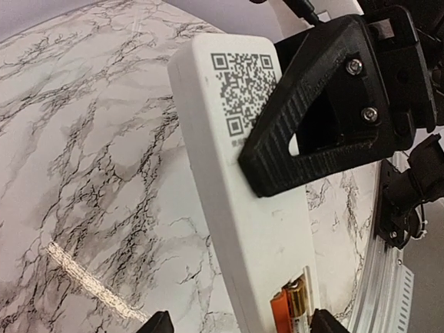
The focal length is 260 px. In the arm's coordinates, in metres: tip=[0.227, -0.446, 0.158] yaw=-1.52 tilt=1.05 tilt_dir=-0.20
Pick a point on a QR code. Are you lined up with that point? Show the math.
QR code: pixel (239, 84)
Where the gripper would land, going straight down: (241, 324)
Offset right in the picture: about -0.024 m
Offset up in the picture: about 0.059 m
Picture right, in the arm's axes = (cos(yaw), sin(yaw)) = (cos(-1.52), sin(-1.52)) = (0.051, -0.999)
Picture up, in the arm's axes = (-sin(yaw), cos(yaw)) = (0.999, 0.051)
Move = offset right * picture right + offset up * picture up = -0.024 * (0.051, -0.999) + 0.059 * (0.999, 0.051) = (0.058, 0.027) m
Target = tip + move = (0.227, -0.446) + (0.058, 0.027) = (0.285, -0.419) m
Length of the move = sqrt(0.058^2 + 0.027^2) = 0.064 m
Lined up (within 0.02 m)? 0.064 >= 0.02, so no
